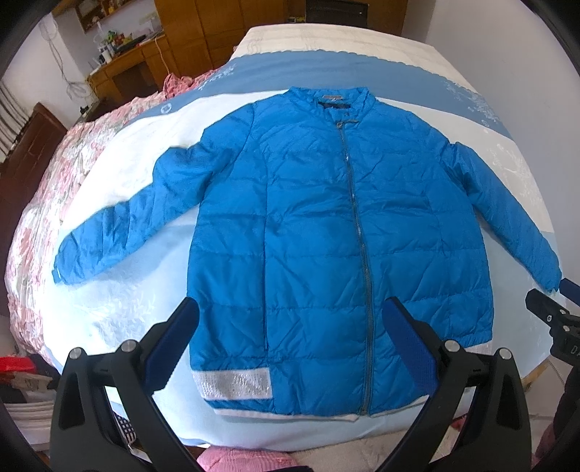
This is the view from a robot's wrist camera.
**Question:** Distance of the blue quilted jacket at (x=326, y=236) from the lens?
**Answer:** 29 cm.

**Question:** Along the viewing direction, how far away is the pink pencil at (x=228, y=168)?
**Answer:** Not in view.

